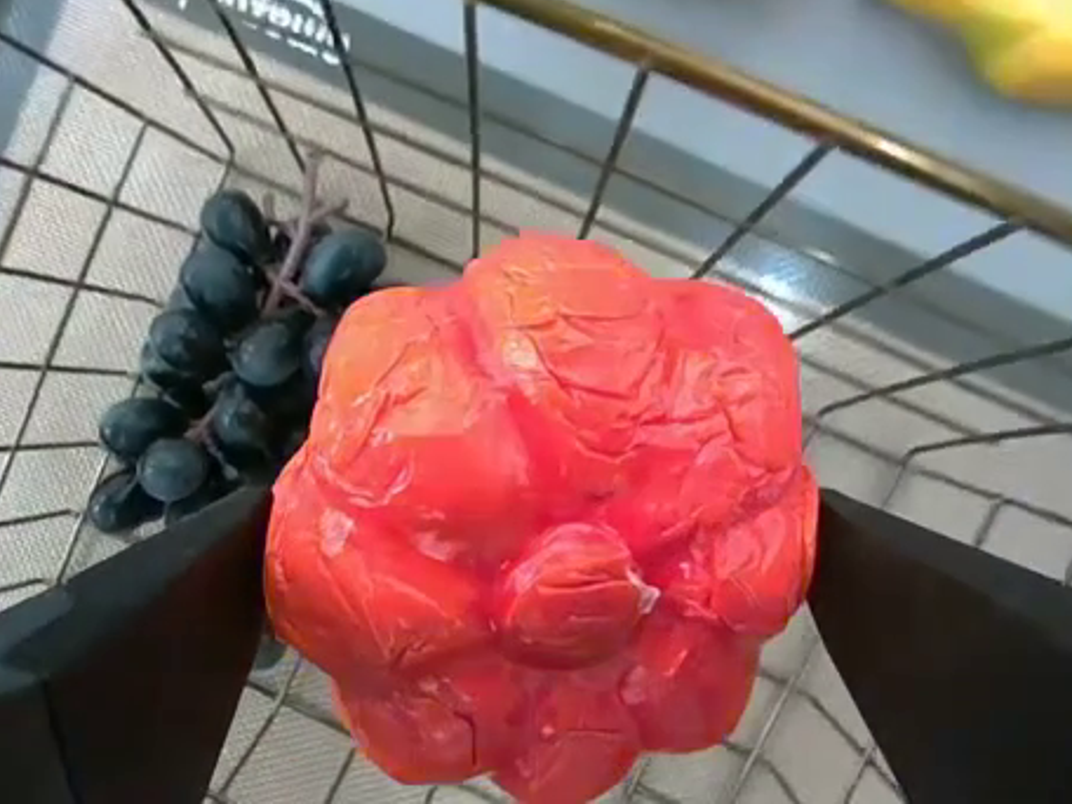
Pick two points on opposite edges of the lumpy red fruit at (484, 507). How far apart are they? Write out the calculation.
True size ≈ 6.2 cm
Opposite edges: (302, 448), (796, 610)
Size in the image = √((796 - 302)² + (610 - 448)²) = 520 px
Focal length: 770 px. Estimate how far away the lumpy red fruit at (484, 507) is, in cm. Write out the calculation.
Distance from the camera = focal length · true size / size in the image = 770 · 6.2 / 520 = 9.2 cm
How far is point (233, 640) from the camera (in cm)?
9.1
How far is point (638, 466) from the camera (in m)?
0.085
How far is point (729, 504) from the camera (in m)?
0.087
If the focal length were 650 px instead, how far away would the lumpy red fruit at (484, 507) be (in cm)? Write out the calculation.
Distance from the camera = focal length · true size / size in the image = 650 · 6.2 / 520 = 7.8 cm
